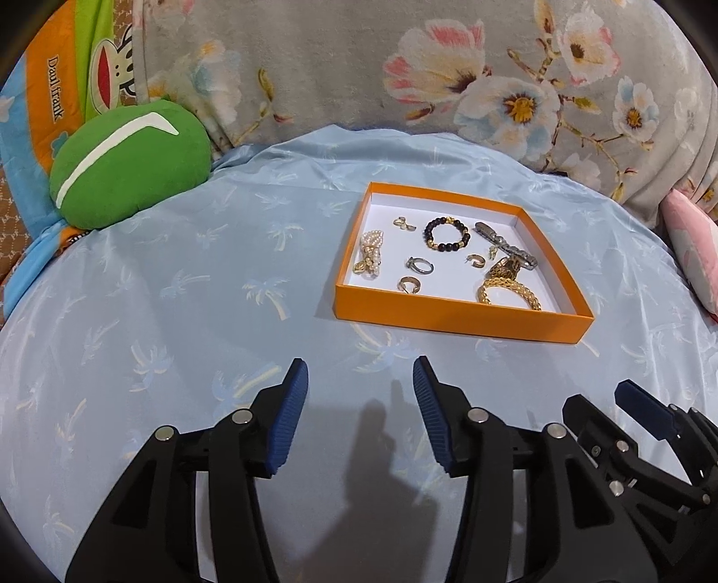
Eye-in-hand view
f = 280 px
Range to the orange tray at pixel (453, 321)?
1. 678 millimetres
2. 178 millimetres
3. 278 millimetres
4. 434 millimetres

2.

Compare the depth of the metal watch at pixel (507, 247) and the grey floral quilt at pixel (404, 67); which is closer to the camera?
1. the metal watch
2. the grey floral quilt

1.

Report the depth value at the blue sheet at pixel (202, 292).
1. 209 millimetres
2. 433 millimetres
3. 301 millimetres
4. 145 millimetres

1.

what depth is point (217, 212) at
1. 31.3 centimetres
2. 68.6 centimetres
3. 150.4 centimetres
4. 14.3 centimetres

1.

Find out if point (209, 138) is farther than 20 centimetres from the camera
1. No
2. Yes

2.

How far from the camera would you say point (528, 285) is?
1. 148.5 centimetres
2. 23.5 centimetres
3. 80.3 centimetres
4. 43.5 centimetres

2.

